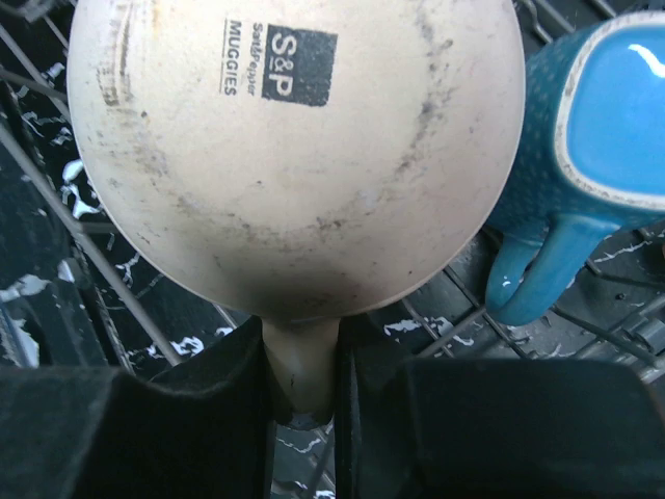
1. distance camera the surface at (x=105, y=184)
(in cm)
7.5 cm
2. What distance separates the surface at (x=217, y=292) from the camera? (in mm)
81 mm
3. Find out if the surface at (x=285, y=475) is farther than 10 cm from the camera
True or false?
true
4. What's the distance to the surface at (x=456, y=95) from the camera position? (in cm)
6.7 cm
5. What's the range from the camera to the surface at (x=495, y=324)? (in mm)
221 mm
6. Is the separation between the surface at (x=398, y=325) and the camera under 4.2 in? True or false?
false
